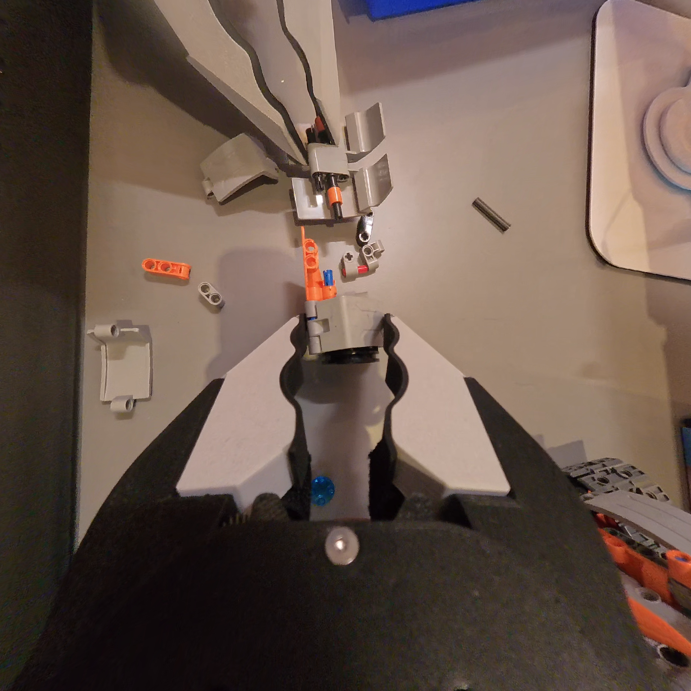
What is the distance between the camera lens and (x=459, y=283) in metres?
0.20

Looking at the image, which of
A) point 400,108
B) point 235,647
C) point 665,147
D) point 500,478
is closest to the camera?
point 235,647

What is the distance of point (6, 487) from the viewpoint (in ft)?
0.44

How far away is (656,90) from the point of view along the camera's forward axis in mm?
236

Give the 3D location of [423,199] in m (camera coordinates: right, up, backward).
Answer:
(0.054, 0.102, -0.201)

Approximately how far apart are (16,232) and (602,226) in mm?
366

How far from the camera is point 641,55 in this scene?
0.24 metres

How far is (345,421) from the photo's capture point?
18.2 cm

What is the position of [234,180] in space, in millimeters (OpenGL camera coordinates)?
(-63, 94, -165)

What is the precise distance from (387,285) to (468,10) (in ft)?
0.73

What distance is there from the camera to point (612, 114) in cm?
22.8

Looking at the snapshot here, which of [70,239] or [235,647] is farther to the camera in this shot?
[70,239]

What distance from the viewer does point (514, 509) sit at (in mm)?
59

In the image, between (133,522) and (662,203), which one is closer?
(133,522)

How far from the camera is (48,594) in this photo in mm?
138

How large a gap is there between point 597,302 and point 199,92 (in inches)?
12.18

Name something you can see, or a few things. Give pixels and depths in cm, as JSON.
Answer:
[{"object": "orange beam", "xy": [312, 269], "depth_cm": 14.7}]

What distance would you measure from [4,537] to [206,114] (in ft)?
0.81
